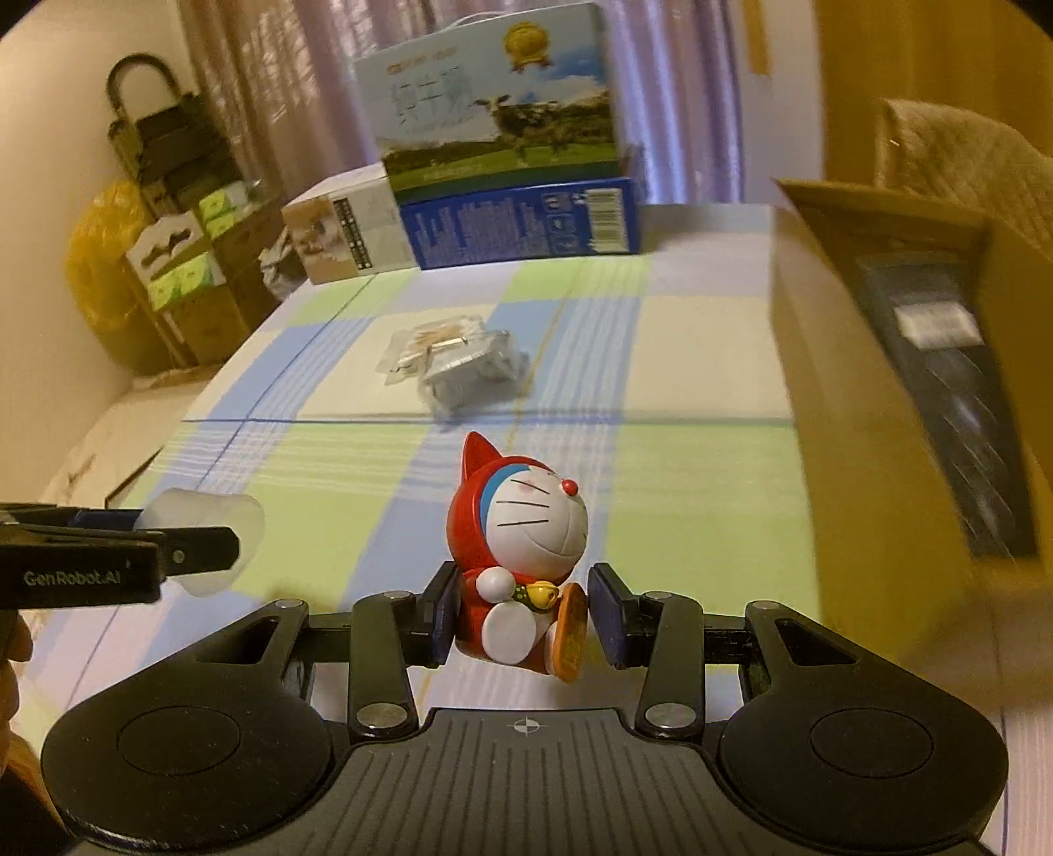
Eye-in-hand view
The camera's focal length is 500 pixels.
the figurine at 517,524 width across (millimetres) ... 35
sensor-to-cardboard box at 345,227 distance (millimetres) ... 574
further back: the barcode at 605,203 or the figurine at 517,524 ... barcode
